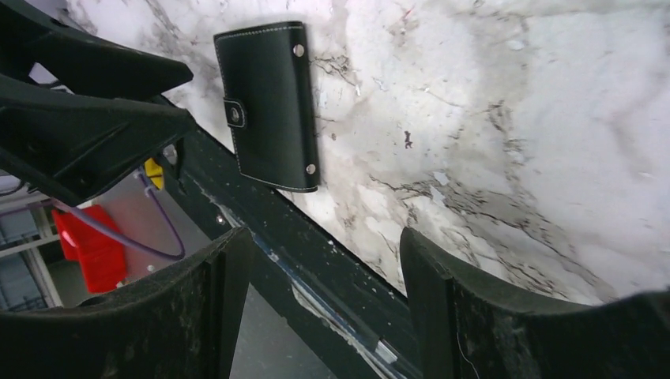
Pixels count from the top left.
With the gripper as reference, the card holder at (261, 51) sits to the left.
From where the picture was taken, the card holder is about 0.208 m away.
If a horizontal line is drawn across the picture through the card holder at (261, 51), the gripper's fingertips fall below it.
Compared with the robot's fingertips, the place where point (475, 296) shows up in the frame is lower.
